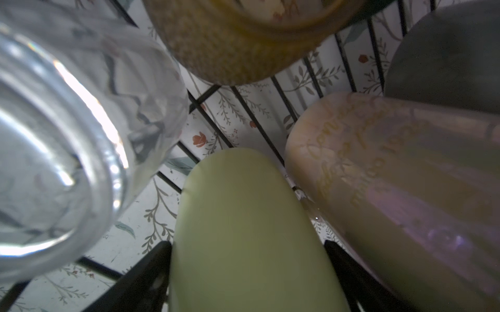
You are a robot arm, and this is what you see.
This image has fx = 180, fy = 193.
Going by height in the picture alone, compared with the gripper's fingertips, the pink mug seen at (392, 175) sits higher.
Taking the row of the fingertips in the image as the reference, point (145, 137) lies above it.
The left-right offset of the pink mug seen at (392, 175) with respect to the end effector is 0.05m to the right.
